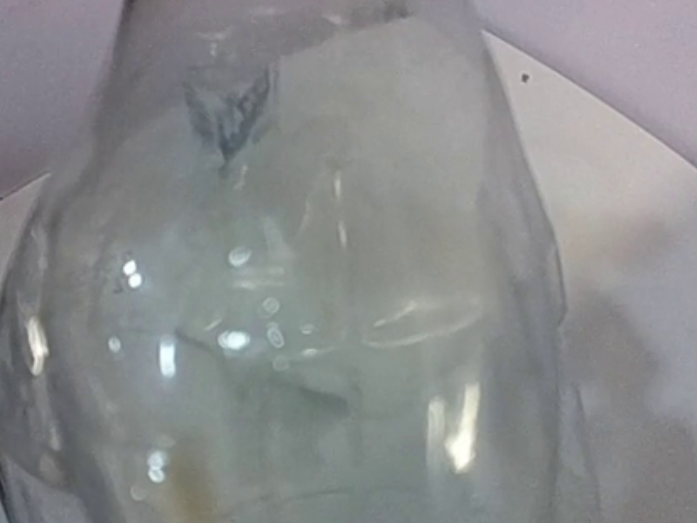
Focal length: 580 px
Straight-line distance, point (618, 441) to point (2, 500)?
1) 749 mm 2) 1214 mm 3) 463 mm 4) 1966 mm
3
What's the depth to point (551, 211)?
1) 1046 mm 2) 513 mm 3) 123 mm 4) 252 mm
2
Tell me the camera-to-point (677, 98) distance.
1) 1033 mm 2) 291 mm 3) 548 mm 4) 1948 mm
3
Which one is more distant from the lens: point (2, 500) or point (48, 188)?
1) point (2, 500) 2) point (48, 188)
2
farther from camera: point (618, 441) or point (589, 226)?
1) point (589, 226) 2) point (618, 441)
1
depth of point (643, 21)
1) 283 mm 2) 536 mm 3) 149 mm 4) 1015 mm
2
